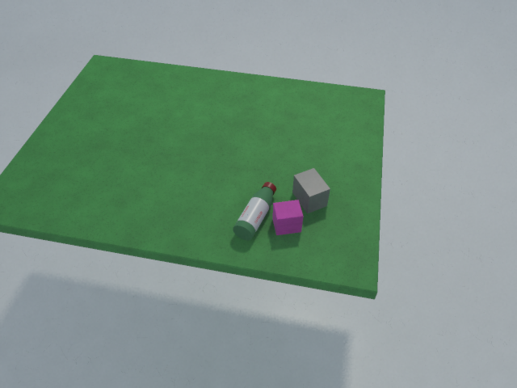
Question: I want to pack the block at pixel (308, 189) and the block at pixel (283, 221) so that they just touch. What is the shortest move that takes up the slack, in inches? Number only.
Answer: 0.9

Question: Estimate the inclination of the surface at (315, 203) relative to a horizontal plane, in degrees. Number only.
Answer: 90

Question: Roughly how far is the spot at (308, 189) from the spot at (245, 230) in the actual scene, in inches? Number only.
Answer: 6.2

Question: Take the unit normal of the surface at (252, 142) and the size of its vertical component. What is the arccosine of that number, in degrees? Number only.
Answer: 0

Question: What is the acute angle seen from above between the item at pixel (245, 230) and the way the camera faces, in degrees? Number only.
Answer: 25

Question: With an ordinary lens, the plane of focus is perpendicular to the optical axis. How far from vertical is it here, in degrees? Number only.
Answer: 49

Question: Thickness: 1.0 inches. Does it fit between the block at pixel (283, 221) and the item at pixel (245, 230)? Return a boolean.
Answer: false

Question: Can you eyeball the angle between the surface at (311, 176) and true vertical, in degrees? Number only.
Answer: 90

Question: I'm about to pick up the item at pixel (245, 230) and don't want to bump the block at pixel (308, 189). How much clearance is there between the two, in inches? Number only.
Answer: 1.5

